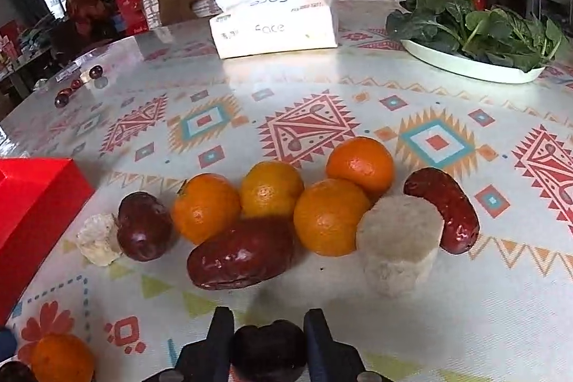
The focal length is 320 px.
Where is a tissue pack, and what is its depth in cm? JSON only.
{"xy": [273, 18], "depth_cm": 28.5}
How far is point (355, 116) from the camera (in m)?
0.21
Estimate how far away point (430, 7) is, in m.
0.23
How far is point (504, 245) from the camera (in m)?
0.13
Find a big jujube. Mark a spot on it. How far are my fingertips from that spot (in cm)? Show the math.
Where the fingertips would meet: pixel (267, 322), depth ~ 12.9 cm
Big jujube: pixel (242, 253), depth ~ 12.9 cm
Forward = object depth - fingertip depth = 12.9 - 12.9 = 0.0 cm
Right of the fingertips ~ -1.0 cm
Down from the fingertips ~ -2.9 cm
Total distance = sqrt(forward**2 + right**2 + down**2) = sqrt(0.0**2 + (-1.0)**2 + (-2.9)**2) = 3.1 cm
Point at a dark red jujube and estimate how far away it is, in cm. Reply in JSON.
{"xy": [269, 357], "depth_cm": 10.4}
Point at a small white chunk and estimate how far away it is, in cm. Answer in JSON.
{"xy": [100, 239], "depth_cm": 16.7}
